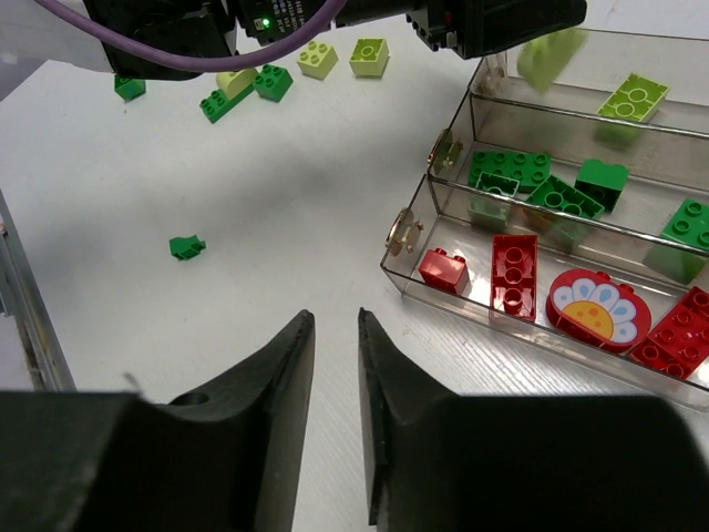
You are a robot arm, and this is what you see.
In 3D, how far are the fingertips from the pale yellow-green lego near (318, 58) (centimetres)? 40.6
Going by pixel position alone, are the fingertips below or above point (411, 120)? below
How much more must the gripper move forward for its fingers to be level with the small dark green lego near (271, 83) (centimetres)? 38.2
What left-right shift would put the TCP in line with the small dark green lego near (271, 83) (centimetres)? left: 8.8
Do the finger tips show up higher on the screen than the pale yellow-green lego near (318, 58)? no
